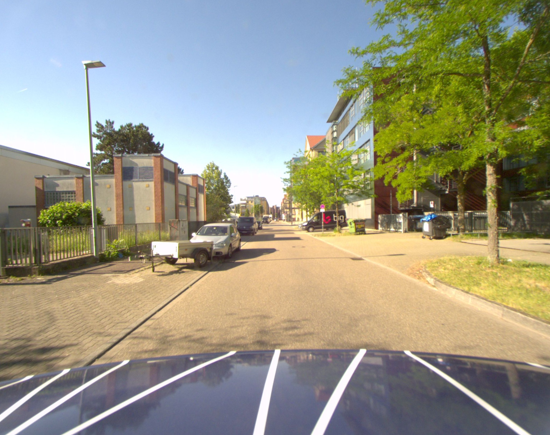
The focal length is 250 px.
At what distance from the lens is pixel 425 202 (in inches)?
986

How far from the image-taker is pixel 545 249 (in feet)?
35.4

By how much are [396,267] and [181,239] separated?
12.2 m

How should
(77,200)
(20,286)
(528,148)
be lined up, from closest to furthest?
(20,286) < (528,148) < (77,200)

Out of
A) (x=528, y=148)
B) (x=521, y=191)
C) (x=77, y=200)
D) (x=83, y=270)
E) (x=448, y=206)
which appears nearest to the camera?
(x=83, y=270)

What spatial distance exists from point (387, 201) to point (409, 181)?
43.2 ft

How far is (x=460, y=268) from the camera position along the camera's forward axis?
7.12 metres

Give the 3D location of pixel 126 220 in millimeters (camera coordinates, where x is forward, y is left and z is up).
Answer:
(17973, 10491, -255)

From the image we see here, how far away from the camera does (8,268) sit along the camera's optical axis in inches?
275

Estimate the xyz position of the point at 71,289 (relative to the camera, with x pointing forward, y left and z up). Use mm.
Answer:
(6195, 4977, -1762)

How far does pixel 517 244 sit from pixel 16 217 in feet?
111

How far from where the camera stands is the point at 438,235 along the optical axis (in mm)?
14999

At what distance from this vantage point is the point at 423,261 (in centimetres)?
909

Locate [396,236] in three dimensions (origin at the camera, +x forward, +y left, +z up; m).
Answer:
(18.78, -9.10, -1.45)

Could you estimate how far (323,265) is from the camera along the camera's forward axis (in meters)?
8.90

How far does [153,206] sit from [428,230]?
18.2 metres

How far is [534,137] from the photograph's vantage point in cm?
1135

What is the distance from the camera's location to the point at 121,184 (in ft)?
58.6

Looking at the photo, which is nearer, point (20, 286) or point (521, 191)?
point (20, 286)

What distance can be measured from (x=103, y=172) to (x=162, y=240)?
21042 millimetres

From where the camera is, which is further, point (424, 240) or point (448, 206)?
point (448, 206)

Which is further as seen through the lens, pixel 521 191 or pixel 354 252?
pixel 521 191

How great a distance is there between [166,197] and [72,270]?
1137 centimetres
